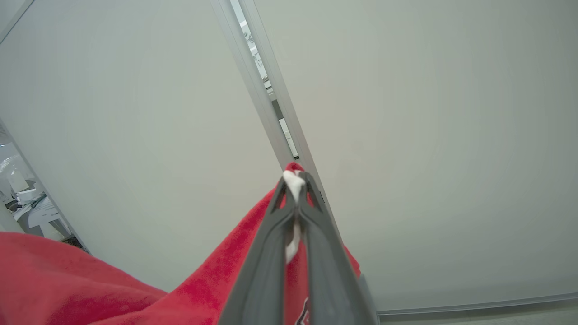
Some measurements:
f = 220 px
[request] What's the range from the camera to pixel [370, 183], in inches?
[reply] 20.1 in or so.
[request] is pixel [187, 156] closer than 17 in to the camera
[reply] No
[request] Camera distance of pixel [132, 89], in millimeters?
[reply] The camera is 597 mm from pixel [132, 89].
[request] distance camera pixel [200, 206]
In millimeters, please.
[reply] It's about 660 mm away.
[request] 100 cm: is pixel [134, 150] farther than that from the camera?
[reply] No
